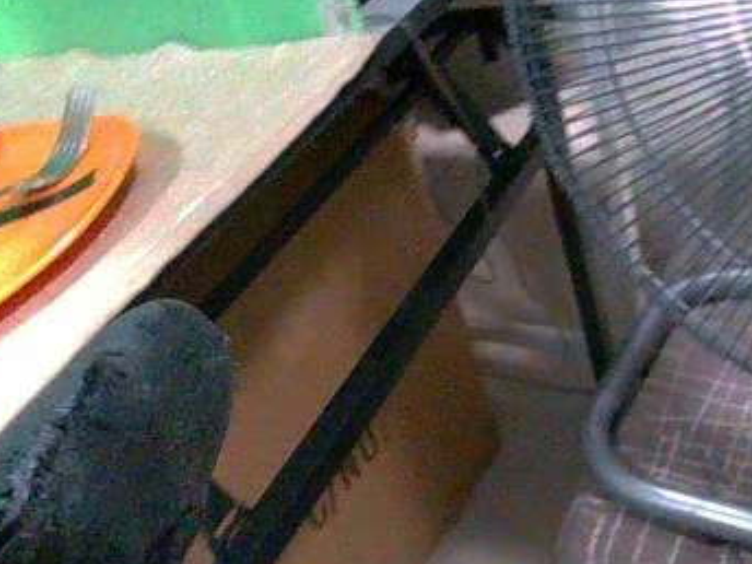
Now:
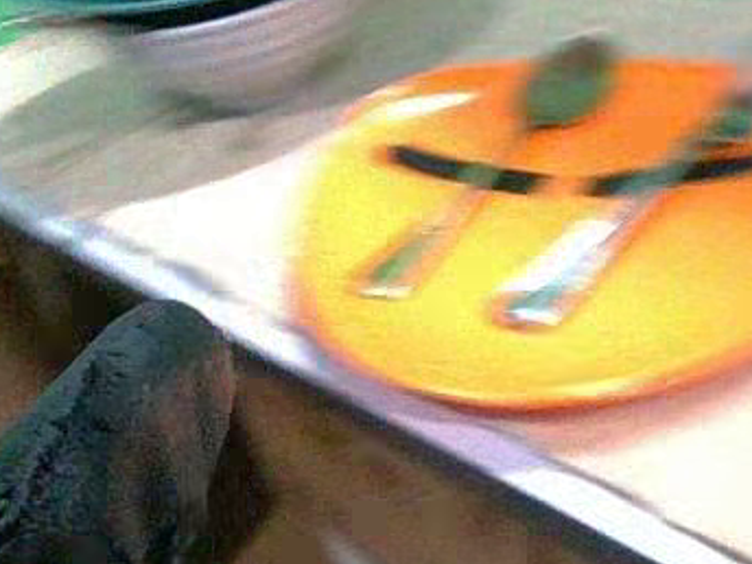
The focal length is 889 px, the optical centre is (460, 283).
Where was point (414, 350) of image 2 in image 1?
out of view
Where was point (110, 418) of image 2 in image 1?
on the gripper
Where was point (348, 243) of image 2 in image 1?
out of view
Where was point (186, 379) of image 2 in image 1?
on the gripper
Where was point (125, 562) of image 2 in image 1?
on the gripper
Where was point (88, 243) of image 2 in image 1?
out of view
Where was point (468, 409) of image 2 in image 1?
out of view
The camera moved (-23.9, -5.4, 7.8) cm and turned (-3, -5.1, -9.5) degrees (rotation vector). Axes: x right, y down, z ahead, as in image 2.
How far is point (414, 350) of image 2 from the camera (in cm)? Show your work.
Match in image 1: out of view, so can't triangulate
Depth ≈ 28.4 cm
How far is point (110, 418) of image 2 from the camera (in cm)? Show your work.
Match in image 1: it moves with the camera, so can't triangulate
Depth ≈ 7.4 cm
